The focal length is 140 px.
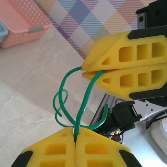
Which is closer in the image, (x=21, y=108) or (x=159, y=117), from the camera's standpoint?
(x=21, y=108)

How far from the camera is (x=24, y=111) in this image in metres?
0.35

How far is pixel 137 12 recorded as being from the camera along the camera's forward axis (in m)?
0.15

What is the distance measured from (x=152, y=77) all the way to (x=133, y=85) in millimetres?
19

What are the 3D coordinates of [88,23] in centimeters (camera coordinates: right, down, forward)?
(2.5, -30.5, 69.7)

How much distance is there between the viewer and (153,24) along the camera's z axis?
0.13 metres

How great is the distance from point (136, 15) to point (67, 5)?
34.1 cm

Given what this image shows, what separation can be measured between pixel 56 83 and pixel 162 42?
0.42 meters

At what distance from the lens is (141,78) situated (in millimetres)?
105

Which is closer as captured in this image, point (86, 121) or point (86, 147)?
point (86, 147)

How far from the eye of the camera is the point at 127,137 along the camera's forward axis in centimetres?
60.5

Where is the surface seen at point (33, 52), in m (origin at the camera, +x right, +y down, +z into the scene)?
(-0.184, -0.114, 0.488)

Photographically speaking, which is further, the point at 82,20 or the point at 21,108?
the point at 82,20

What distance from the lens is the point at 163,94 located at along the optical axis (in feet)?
0.35

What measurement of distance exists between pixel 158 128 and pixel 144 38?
0.75m

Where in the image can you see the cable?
[84,101]

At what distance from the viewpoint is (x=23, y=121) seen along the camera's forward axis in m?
0.33

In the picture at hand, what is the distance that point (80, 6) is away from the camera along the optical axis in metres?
0.68
